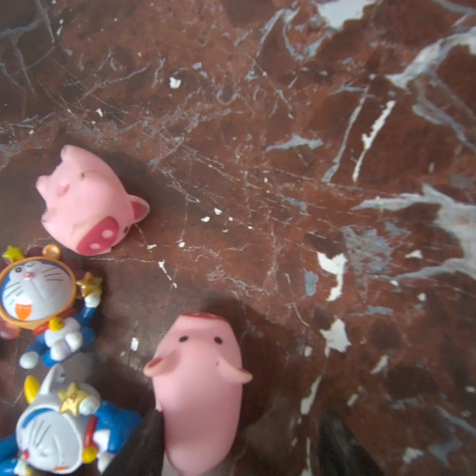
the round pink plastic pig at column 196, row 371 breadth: 2.5 cm
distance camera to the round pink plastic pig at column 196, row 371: 9.0 cm
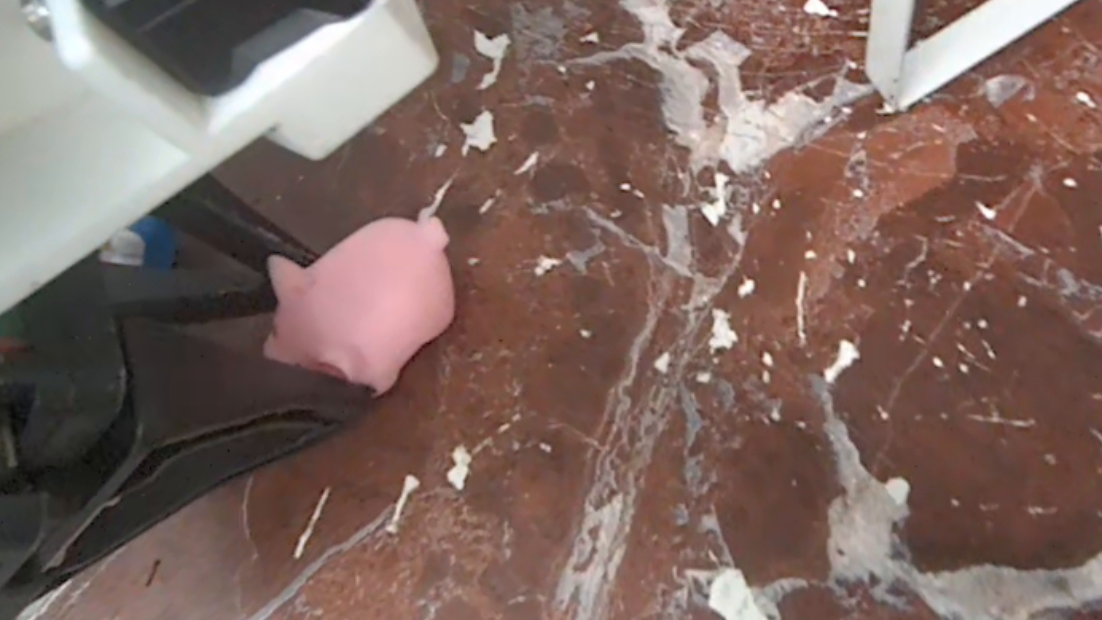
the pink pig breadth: 4.1 cm
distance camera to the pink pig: 24.9 cm
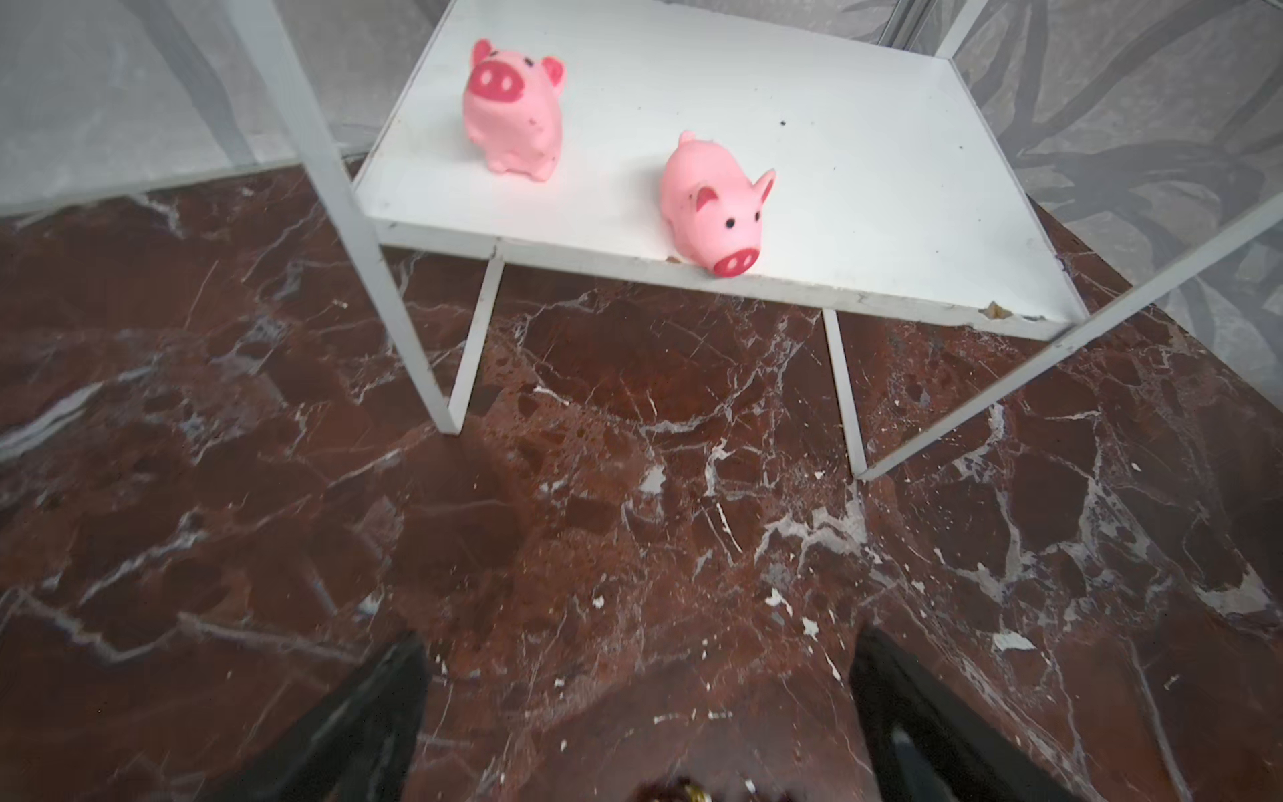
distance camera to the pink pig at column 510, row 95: 13.7 cm
